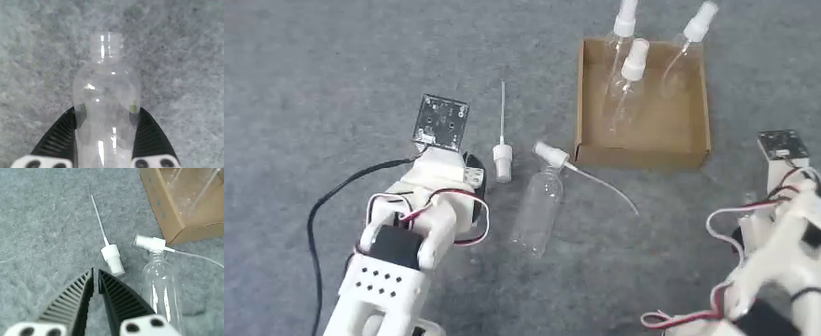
Comparing how far the spot at pixel x=130, y=290 and the spot at pixel x=46, y=179 are from the camera, the farther is the spot at pixel x=46, y=179.
The depth of the spot at pixel x=171, y=261 is 231 millimetres.
The depth of the spot at pixel x=7, y=308 is 211 millimetres.
Going straight from the spot at pixel x=93, y=256 to the spot at pixel x=46, y=179 covers 184 millimetres.
Out of the spot at pixel x=39, y=214 and the spot at pixel x=133, y=272, closest to the camera is the spot at pixel x=133, y=272.
Along the camera's viewing axis, the spot at pixel x=93, y=256 is 233 millimetres out.
The estimated distance from the spot at pixel x=171, y=261 to the spot at pixel x=130, y=290 is 145 millimetres.
